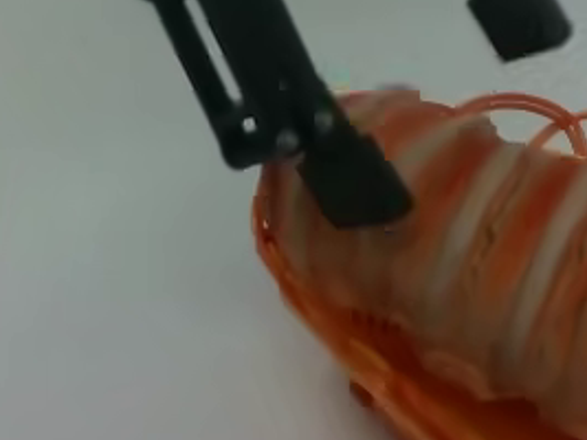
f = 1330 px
**Question:** Please estimate how far the spot at <225, 302> lies from the spot at <205, 148>. I need it in cm.
**Answer:** ~9.5 centimetres.

**Question:** At what distance from the camera does the spot at <456, 368> appear (cm)?
**Answer:** ~28.1 centimetres.

**Question:** Would you say the spot at <205, 148> is behind the spot at <585, 302>, depth-wise, from the camera's view? Yes or no?
**Answer:** Yes.

